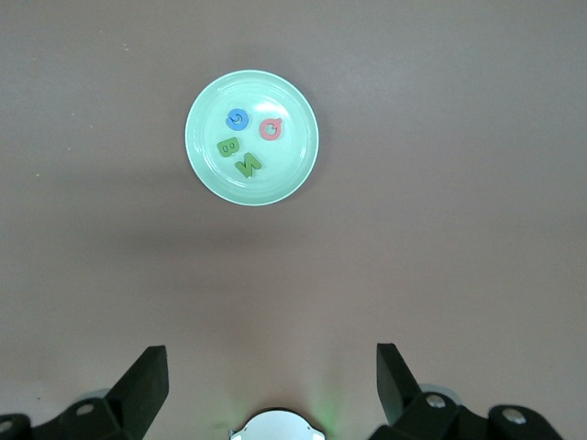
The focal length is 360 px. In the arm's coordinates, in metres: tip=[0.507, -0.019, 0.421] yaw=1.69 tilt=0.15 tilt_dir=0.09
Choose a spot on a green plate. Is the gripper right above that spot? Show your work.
Green plate: pixel (293, 175)
Spot straight below the gripper: (286, 190)
Gap right in the image ≈ 0.011 m
Gap up in the image ≈ 0.022 m
Image right, in the arm's axes = (cos(yaw), sin(yaw)) = (cos(1.69), sin(1.69)) = (-0.119, 0.993)
Image up, in the arm's axes = (-sin(yaw), cos(yaw)) = (-0.993, -0.119)
Move = gap right × image right + gap up × image up = 0.011 × (-0.119, 0.993) + 0.022 × (-0.993, -0.119) = (-0.023, 0.008) m
Target = tip + move = (0.507, -0.019) + (-0.023, 0.008) = (0.484, -0.011) m
Distance to move = √((-0.023)² + 0.008²) = 0.024 m
Lined up (within 0.02 m)? 0.024 ≥ 0.02, so no
